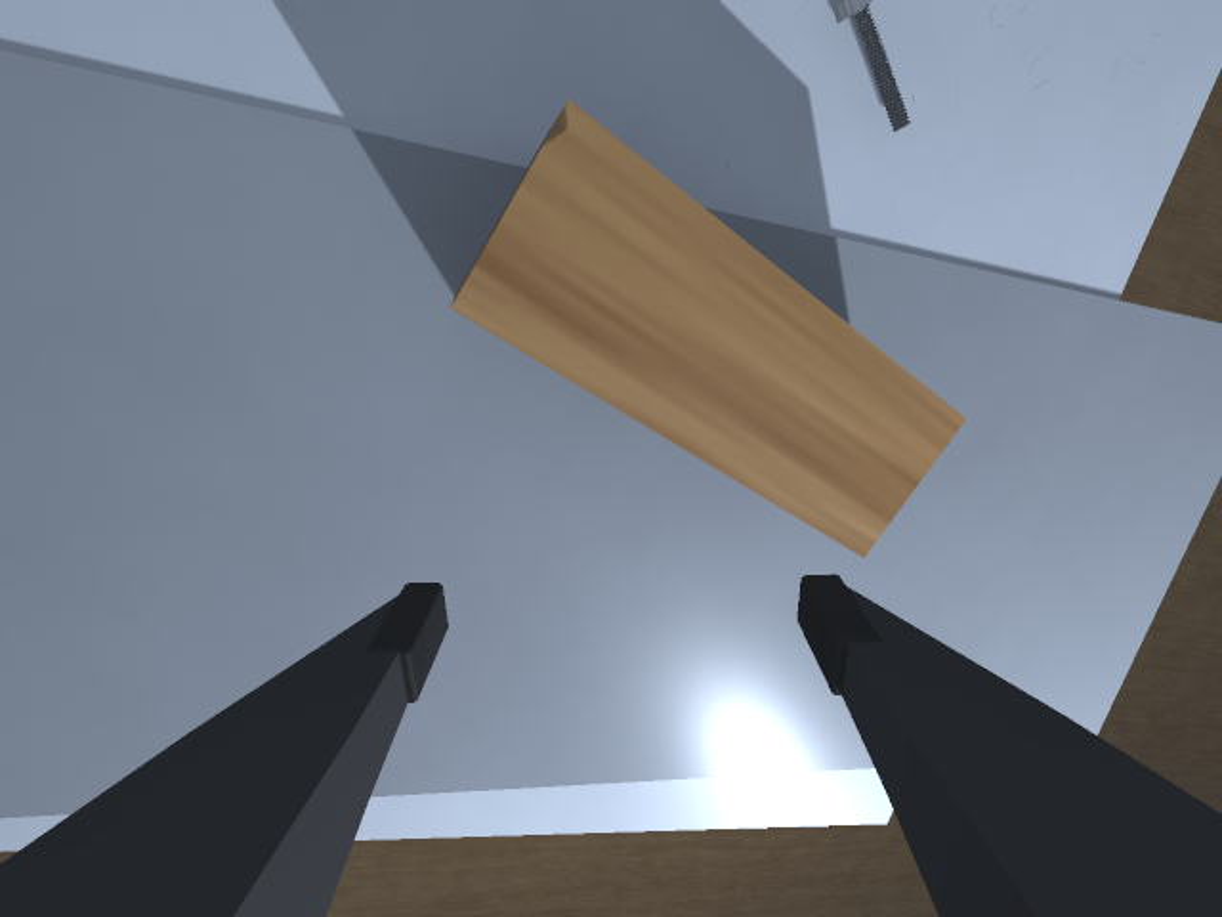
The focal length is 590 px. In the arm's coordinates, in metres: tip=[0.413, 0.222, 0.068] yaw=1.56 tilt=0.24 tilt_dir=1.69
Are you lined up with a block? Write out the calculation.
Block: pixel (701, 337)
Spot straight below the gripper: (558, 464)
Offset right in the image ≈ 0.029 m
Offset up in the image ≈ 0.043 m
Image right, in the arm's axes = (cos(yaw), sin(yaw)) = (cos(1.56), sin(1.56)) = (0.011, 1.000)
Image up, in the arm's axes = (-sin(yaw), cos(yaw)) = (-1.000, 0.011)
Move = offset right × image right + offset up × image up = 0.029 × (0.011, 1.000) + 0.043 × (-1.000, 0.011) = (-0.043, 0.029) m
Target = tip + move = (0.413, 0.222) + (-0.043, 0.029) = (0.370, 0.251) m
Length of the move = √((-0.043)² + 0.029²) = 0.052 m
Lined up (within 0.02 m)? 0.052 ≥ 0.02, so no
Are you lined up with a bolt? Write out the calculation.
Bolt: pixel (877, 60)
Spot straight below the gripper: (558, 464)
Offset right in the image ≈ 0.094 m
Offset up in the image ≈ 0.110 m
Image right, in the arm's axes = (cos(yaw), sin(yaw)) = (cos(1.56), sin(1.56)) = (0.011, 1.000)
Image up, in the arm's axes = (-sin(yaw), cos(yaw)) = (-1.000, 0.011)
Move = offset right × image right + offset up × image up = 0.094 × (0.011, 1.000) + 0.110 × (-1.000, 0.011) = (-0.109, 0.095) m
Target = tip + move = (0.413, 0.222) + (-0.109, 0.095) = (0.304, 0.317) m
Length of the move = √((-0.109)² + 0.095²) = 0.145 m
Lined up (within 0.02 m)? 0.145 ≥ 0.02, so no
